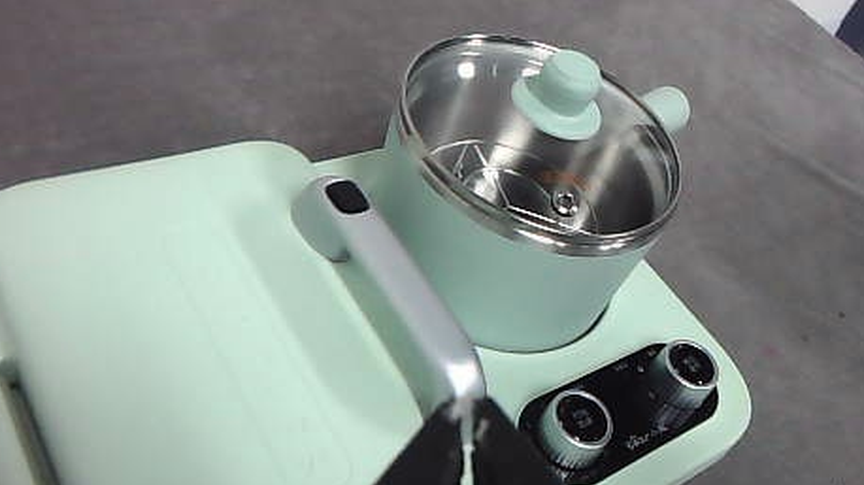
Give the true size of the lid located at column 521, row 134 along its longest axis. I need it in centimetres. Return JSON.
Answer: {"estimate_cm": 15}
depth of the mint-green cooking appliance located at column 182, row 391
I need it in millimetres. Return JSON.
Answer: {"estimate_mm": 350}
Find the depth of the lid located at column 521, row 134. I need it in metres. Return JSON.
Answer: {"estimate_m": 0.44}
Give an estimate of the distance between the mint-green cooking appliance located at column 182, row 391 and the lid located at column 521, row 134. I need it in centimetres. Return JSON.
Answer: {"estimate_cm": 21}
